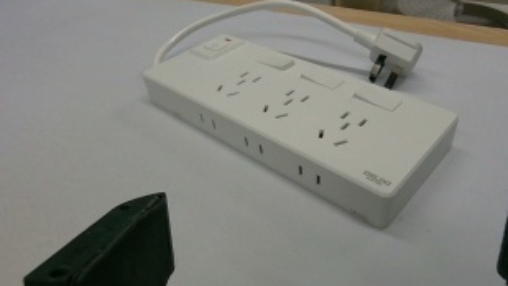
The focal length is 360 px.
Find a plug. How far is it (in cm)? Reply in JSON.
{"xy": [395, 51], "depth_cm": 26.5}
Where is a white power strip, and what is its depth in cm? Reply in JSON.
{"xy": [347, 135], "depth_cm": 20.3}
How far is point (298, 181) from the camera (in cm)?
20.9
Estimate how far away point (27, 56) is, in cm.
35.9
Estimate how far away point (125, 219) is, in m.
0.076
